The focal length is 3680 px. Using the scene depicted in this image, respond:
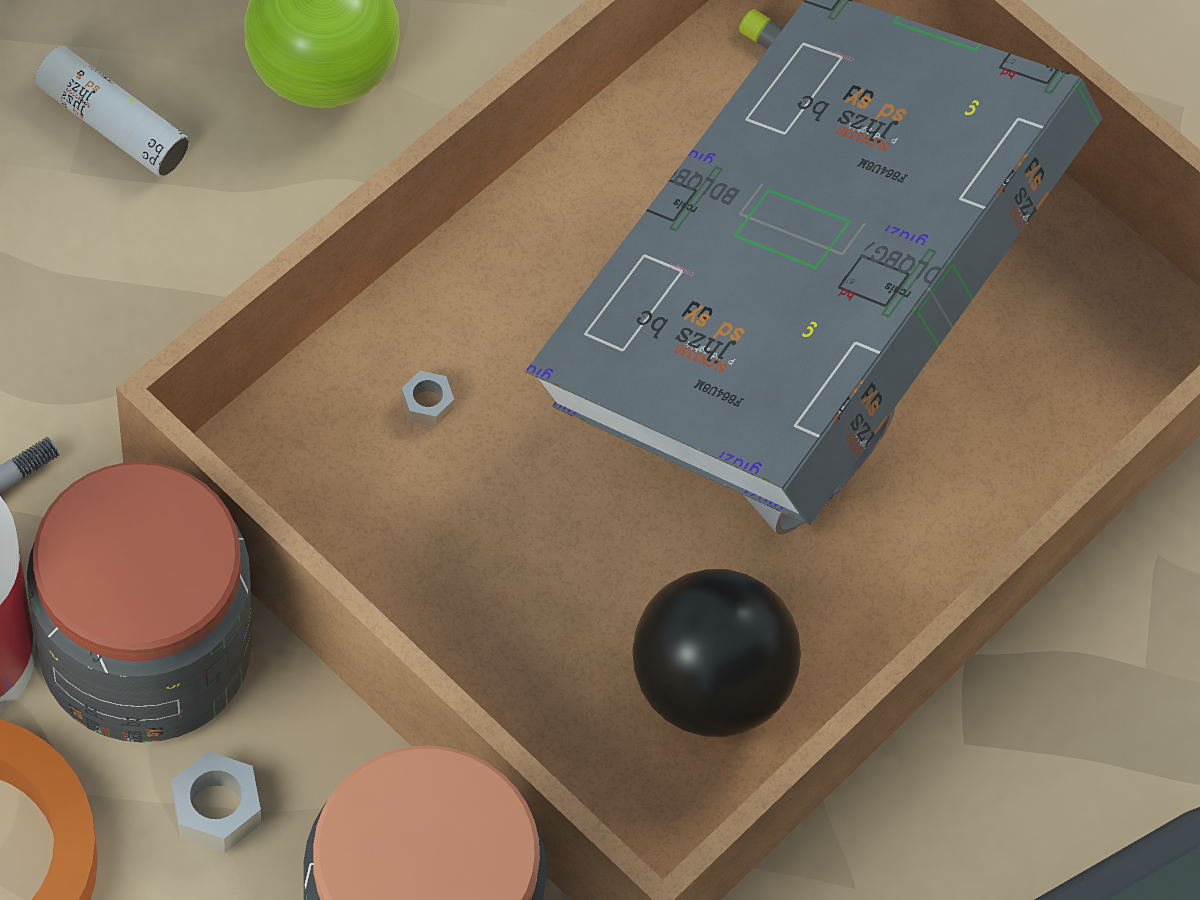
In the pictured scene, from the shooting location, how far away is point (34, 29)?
1.602 m

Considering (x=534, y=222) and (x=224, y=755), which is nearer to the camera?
(x=224, y=755)

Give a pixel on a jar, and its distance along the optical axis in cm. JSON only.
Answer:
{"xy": [141, 602], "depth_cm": 138.6}

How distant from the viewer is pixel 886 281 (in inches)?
55.72

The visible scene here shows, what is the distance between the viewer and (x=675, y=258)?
4.816 ft

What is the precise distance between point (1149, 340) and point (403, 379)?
0.319 meters

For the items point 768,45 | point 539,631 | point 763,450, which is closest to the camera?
point 763,450

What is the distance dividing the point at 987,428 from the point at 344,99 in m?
0.307

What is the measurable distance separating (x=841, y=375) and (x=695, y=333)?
71 mm

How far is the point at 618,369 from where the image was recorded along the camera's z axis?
4.752 ft

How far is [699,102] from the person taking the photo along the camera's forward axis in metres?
1.607

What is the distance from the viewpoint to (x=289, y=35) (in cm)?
154.7

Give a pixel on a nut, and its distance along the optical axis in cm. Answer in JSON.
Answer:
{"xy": [431, 385], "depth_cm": 153.1}

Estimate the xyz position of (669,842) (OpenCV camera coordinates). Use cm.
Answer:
(2.8, 15.5, 145.7)

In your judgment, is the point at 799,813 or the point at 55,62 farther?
the point at 55,62

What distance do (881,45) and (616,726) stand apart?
0.967ft

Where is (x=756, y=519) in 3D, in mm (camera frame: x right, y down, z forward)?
(65, 29, 1521)

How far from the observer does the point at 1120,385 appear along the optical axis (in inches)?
61.47

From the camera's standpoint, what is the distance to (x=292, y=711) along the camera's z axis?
147.2 cm
